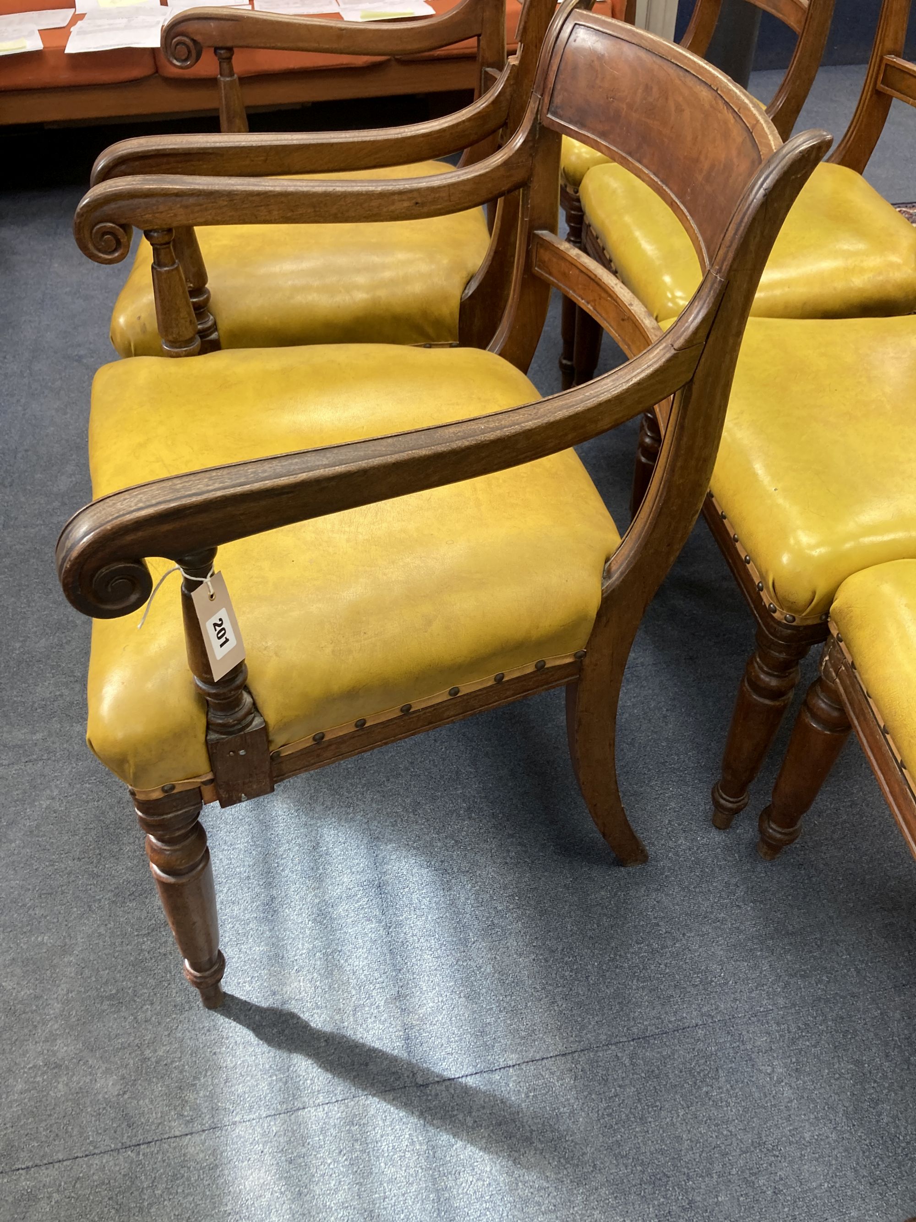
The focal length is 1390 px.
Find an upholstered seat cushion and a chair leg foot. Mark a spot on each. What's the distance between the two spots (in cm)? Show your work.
Upholstered seat cushion: at (348, 565), depth ≈ 119.0 cm
Chair leg foot: at (187, 887), depth ≈ 123.5 cm
Gap across the image ≈ 32.1 cm
Depth gap = 123.5 - 119.0 = 4.5 cm
Total distance = √(gap across the image² + depth gap²) = √(32.1² + 4.5²) = 32.4 cm
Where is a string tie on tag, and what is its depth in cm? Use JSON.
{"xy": [169, 574], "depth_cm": 118.0}
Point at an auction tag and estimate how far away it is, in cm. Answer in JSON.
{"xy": [219, 626], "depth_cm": 105.7}
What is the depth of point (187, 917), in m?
1.264
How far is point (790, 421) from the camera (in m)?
1.385
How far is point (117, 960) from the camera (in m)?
1.446
